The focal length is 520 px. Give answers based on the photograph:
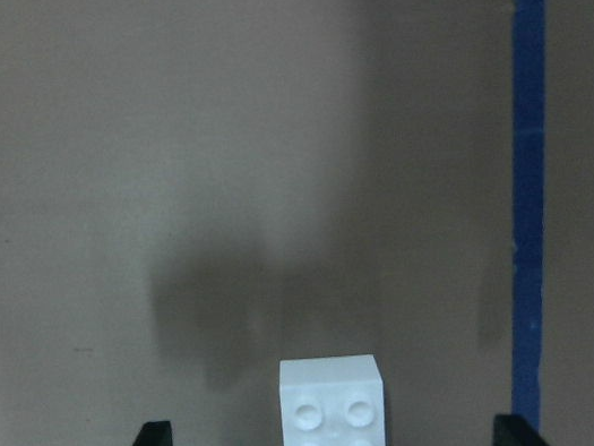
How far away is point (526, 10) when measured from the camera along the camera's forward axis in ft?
0.522

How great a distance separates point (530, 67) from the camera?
162mm

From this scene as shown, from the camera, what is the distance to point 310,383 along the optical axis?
0.162 m

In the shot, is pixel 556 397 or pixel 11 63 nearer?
pixel 11 63

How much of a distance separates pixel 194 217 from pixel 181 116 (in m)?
0.032

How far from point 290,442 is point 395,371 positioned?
0.044 meters

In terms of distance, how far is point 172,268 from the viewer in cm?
17.2

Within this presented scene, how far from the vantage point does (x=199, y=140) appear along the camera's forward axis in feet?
0.539

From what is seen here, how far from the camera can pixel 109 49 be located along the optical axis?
0.522 ft

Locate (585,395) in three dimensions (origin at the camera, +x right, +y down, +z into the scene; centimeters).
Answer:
(10.1, 6.0, 18.2)

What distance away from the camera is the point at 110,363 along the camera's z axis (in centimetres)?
17.7

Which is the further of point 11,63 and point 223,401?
point 223,401

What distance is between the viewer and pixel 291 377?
0.166m

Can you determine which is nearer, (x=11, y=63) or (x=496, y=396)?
(x=11, y=63)

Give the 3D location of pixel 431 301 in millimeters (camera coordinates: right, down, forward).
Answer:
(45, 26, 175)

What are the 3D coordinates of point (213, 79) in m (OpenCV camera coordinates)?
(-0.026, -0.044, 0.161)

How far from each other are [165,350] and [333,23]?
0.118 meters

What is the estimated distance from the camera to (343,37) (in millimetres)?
160

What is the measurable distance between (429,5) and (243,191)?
0.079m

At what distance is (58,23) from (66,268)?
0.076m

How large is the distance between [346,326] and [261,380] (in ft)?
0.115
